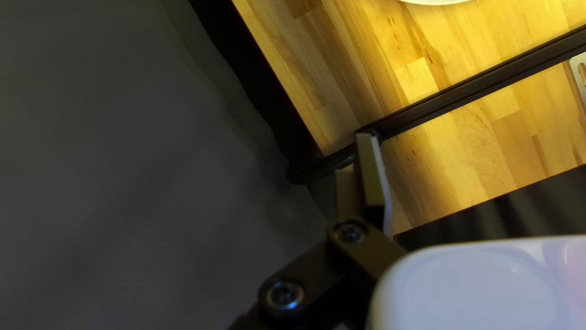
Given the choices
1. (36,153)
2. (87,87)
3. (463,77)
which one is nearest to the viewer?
(36,153)

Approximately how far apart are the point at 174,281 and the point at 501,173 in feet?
1.247

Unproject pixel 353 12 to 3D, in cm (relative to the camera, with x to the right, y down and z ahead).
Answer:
(6.4, -16.0, 44.1)

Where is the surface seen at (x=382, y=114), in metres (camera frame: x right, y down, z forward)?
(0.103, -0.059, 0.487)

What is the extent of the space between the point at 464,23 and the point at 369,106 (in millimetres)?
131

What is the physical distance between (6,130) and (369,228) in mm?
293

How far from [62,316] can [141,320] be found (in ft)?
0.201

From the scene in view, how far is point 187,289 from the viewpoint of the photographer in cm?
38.6

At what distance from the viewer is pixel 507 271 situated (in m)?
0.071

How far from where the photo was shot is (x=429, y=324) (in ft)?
0.213

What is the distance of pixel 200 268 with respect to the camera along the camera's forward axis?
16.11 inches

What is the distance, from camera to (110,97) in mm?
397

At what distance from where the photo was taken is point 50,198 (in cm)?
31.0

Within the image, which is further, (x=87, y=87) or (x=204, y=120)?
(x=204, y=120)

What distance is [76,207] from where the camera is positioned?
32.4cm

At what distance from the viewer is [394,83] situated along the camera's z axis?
1.537 ft

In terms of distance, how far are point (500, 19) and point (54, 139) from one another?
1.386ft

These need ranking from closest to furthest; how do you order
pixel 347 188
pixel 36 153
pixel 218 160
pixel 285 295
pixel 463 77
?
1. pixel 285 295
2. pixel 347 188
3. pixel 36 153
4. pixel 463 77
5. pixel 218 160

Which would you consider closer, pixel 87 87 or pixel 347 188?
pixel 347 188

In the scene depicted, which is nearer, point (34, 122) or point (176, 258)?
point (34, 122)

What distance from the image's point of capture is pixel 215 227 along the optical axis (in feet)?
1.487

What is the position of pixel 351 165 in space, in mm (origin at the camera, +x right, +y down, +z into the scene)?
(67, 1, 486)

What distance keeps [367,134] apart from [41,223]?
255 millimetres
